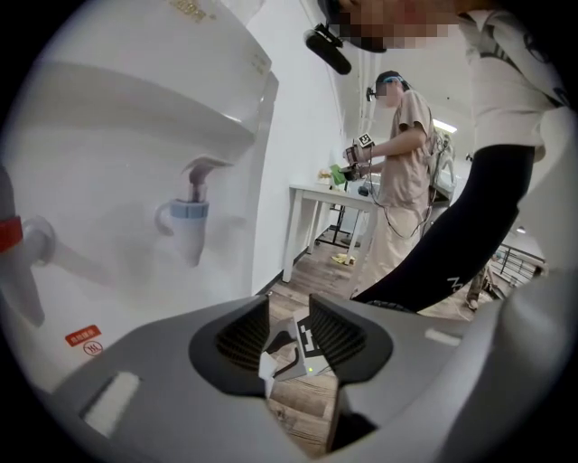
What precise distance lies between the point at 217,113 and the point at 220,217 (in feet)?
0.29

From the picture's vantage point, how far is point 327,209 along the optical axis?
242.3 centimetres

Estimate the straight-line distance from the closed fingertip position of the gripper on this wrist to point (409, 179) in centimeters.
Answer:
59.2

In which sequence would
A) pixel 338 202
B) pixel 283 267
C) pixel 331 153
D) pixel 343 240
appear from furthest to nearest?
pixel 343 240
pixel 331 153
pixel 283 267
pixel 338 202

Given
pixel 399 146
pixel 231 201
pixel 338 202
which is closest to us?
pixel 231 201

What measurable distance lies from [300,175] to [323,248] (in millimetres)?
1276

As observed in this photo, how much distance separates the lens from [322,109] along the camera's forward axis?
3.480 feet

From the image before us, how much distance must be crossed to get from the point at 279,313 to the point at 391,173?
91.6 centimetres

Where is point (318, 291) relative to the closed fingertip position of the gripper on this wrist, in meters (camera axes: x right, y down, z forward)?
(0.205, 0.427, 0.881)

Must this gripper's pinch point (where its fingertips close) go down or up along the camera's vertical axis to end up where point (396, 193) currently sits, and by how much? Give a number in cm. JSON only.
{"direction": "up", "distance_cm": 20.2}

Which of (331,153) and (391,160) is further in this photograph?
(331,153)

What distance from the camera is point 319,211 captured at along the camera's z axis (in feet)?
5.25

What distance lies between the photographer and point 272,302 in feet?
2.65

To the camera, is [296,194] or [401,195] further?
[296,194]

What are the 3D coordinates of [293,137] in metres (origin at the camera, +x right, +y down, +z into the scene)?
(0.014, -0.553, 0.721)

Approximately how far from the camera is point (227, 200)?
12.3cm

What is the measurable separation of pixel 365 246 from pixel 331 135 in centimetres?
163.9

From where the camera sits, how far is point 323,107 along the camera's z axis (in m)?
1.06

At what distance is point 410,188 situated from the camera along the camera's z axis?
1.354ft

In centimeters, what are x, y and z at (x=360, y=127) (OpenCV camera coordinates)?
(165.2, -240.4, 256.8)

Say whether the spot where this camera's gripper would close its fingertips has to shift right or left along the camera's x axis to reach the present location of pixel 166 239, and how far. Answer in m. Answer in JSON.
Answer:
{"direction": "left", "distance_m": 0.111}

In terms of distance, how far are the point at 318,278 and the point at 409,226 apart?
871mm

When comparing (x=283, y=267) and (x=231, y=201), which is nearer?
(x=231, y=201)

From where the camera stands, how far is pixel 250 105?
0.09 meters

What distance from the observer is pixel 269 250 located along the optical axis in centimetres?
81.1

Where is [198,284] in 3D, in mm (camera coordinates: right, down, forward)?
(-100, 59, 125)

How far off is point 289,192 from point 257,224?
34.9 centimetres
